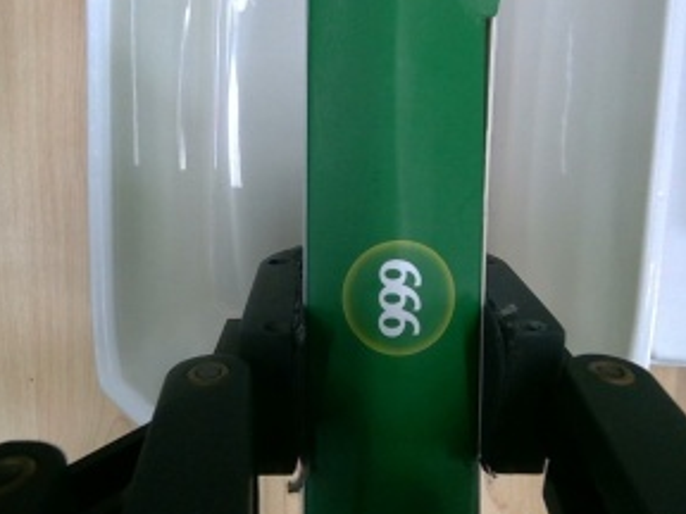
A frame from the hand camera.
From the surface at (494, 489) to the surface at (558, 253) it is 145 millimeters.
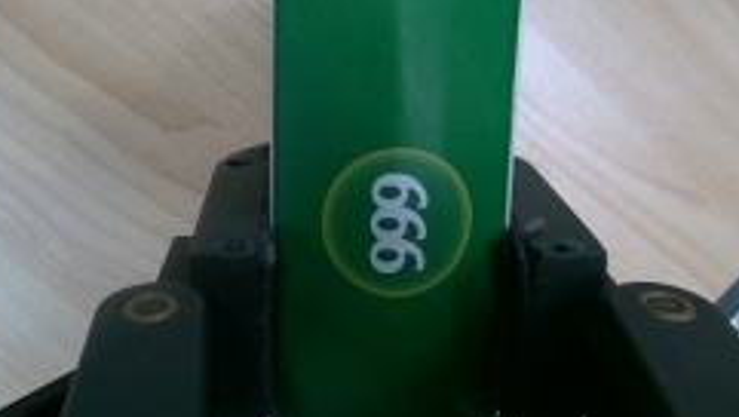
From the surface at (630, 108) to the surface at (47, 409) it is 231 millimeters.
